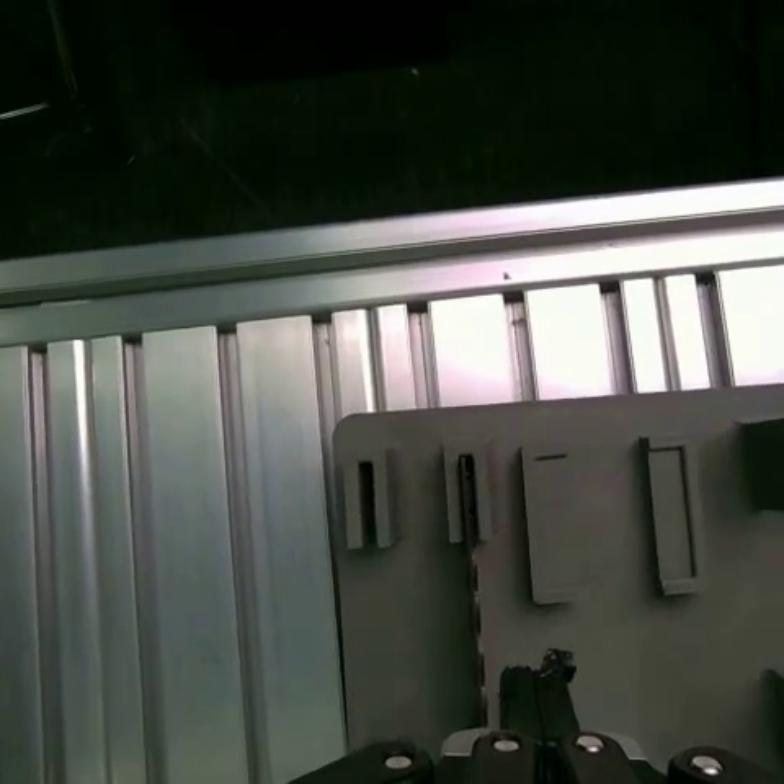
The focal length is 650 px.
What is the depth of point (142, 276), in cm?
26.2
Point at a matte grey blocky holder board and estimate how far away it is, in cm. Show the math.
Position in the image: (673, 538)
Endpoints: (622, 397), (646, 748)
Apparent size = sqrt((646 - 622)**2 + (748 - 397)**2) = 352 px
True size ~ 13.4 cm
Distance = focal length * true size / apparent size = 650 * 13.4 / 352 = 24.7 cm
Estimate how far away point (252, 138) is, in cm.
106.9
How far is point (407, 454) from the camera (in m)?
0.252
